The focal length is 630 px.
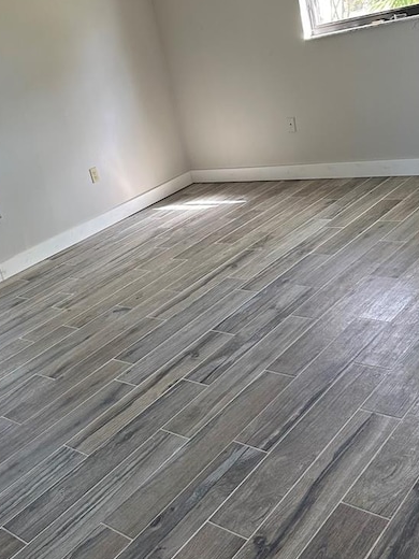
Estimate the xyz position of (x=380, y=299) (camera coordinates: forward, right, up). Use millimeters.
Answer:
(2976, 793, -89)

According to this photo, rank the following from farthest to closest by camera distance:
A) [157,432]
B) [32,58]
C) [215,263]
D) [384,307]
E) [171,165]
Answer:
[171,165] > [32,58] > [215,263] > [384,307] > [157,432]

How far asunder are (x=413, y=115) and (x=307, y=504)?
331cm

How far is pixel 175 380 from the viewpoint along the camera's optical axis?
2.72m

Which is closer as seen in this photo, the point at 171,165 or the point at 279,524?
the point at 279,524

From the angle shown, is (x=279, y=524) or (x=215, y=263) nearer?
(x=279, y=524)

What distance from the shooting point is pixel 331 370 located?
2527 mm

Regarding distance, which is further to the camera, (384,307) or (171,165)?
(171,165)

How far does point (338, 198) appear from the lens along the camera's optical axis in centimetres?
453

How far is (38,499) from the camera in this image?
7.21 feet

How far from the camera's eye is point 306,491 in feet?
6.43

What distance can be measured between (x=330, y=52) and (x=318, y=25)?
25cm

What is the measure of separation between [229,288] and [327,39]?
7.48ft

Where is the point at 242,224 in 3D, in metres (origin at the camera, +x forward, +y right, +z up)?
(4.49, 0.23, 0.40)

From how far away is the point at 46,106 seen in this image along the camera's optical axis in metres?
4.74

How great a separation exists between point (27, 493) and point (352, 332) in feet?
4.80

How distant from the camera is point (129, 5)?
527 centimetres

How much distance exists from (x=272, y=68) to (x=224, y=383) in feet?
10.6

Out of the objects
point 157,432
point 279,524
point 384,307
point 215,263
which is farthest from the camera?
point 215,263

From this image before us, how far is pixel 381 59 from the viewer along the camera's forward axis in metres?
4.40

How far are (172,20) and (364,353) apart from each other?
12.9ft

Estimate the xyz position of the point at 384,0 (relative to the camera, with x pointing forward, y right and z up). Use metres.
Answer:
(4.29, 1.20, 1.93)

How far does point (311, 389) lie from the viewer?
7.99 feet
